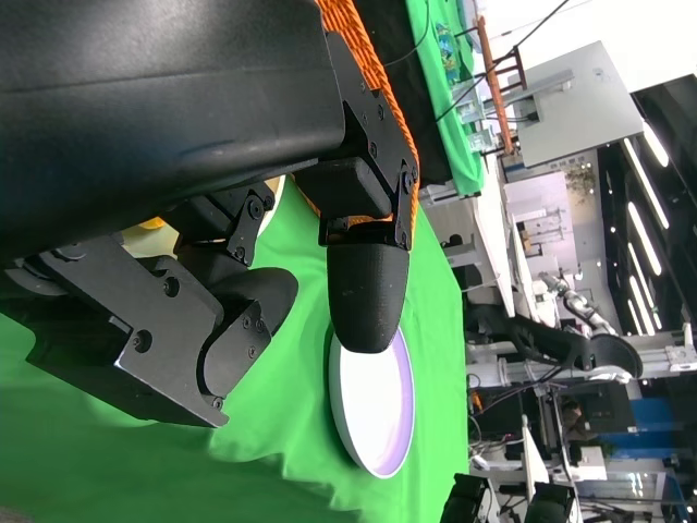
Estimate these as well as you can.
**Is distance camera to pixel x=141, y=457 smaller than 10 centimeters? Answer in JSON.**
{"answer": false}

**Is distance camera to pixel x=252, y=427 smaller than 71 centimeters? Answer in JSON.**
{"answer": true}

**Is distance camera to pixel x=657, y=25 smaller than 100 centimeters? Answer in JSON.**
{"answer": false}

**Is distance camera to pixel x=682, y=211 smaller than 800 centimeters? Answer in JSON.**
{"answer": true}

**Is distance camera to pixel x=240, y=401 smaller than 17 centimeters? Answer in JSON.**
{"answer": false}

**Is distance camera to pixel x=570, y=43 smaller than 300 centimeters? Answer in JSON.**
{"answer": true}

